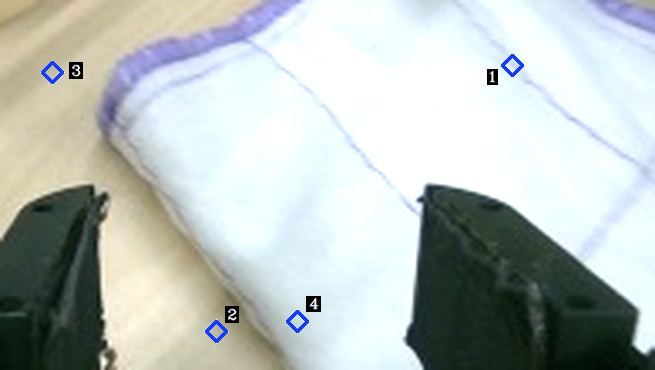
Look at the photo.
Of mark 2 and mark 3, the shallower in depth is mark 2.
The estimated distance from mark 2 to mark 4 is 16 mm.
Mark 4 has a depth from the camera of 144 mm.
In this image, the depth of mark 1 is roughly 191 mm.
